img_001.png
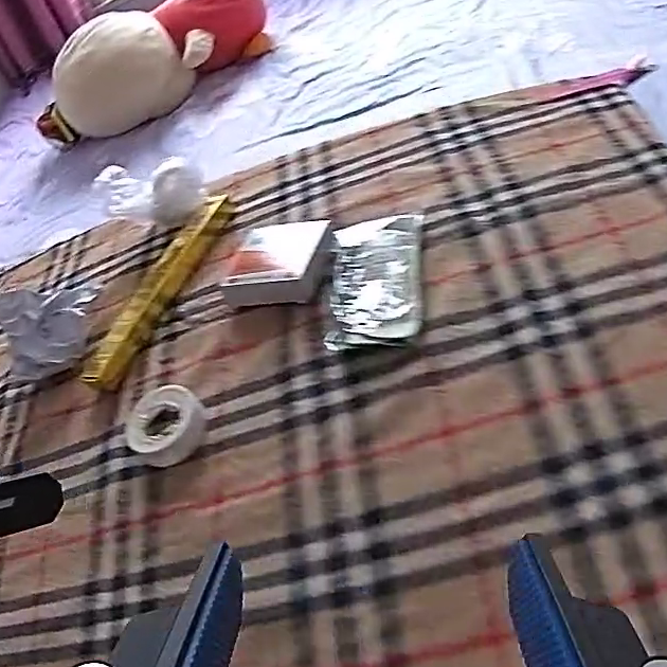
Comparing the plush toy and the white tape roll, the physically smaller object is the white tape roll.
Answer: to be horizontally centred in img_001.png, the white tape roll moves right.
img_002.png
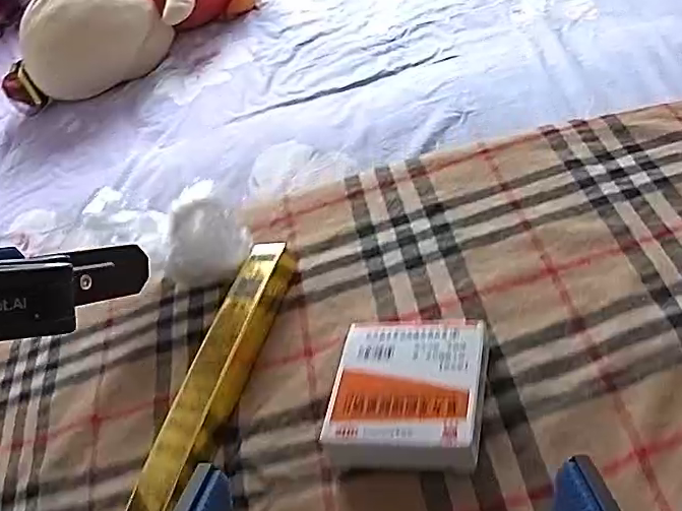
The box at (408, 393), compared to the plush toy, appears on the right side in the image.
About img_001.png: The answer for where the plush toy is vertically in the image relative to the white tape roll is up.
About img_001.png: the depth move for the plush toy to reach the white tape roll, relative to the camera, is closer
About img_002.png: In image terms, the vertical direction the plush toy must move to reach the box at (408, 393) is down.
